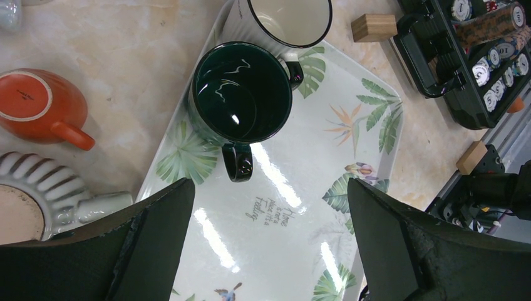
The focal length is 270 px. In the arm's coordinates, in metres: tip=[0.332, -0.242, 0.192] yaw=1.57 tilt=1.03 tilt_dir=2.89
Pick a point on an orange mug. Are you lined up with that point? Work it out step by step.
Orange mug: at (43, 103)
Spot straight below the gripper: (211, 182)
Error right in the image ≈ -0.140 m
Error up in the image ≈ 0.060 m
Image right, in the arm's axes = (cos(yaw), sin(yaw)) = (cos(1.57), sin(1.57)) = (0.001, 1.000)
Image up, in the arm's axes = (-sin(yaw), cos(yaw)) = (-1.000, 0.001)
Move = error right * image right + error up * image up = -0.140 * (0.001, 1.000) + 0.060 * (-1.000, 0.001) = (-0.060, -0.140) m
New position = tip + move = (0.332, -0.242) + (-0.060, -0.140) = (0.272, -0.382) m
Distance to move = sqrt((-0.060)^2 + (-0.140)^2) = 0.152 m
Lined up (within 0.02 m)? 0.152 >= 0.02, so no
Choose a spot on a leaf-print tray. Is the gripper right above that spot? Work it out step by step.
Leaf-print tray: at (270, 250)
Spot straight below the gripper: (211, 182)
Error right in the image ≈ 0.074 m
Error up in the image ≈ -0.082 m
Image right, in the arm's axes = (cos(yaw), sin(yaw)) = (cos(1.57), sin(1.57)) = (0.001, 1.000)
Image up, in the arm's axes = (-sin(yaw), cos(yaw)) = (-1.000, 0.001)
Move = error right * image right + error up * image up = 0.074 * (0.001, 1.000) + (-0.082) * (-1.000, 0.001) = (0.082, 0.074) m
New position = tip + move = (0.332, -0.242) + (0.082, 0.074) = (0.414, -0.168) m
Distance to move = sqrt(0.082^2 + 0.074^2) = 0.110 m
Lined up (within 0.02 m)? 0.110 >= 0.02, so no
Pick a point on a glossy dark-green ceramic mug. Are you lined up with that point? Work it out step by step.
Glossy dark-green ceramic mug: at (240, 96)
Spot straight below the gripper: (211, 182)
Error right in the image ≈ 0.028 m
Error up in the image ≈ 0.097 m
Image right, in the arm's axes = (cos(yaw), sin(yaw)) = (cos(1.57), sin(1.57)) = (0.001, 1.000)
Image up, in the arm's axes = (-sin(yaw), cos(yaw)) = (-1.000, 0.001)
Move = error right * image right + error up * image up = 0.028 * (0.001, 1.000) + 0.097 * (-1.000, 0.001) = (-0.097, 0.028) m
New position = tip + move = (0.332, -0.242) + (-0.097, 0.028) = (0.235, -0.214) m
Distance to move = sqrt((-0.097)^2 + 0.028^2) = 0.101 m
Lined up (within 0.02 m)? 0.101 >= 0.02, so no
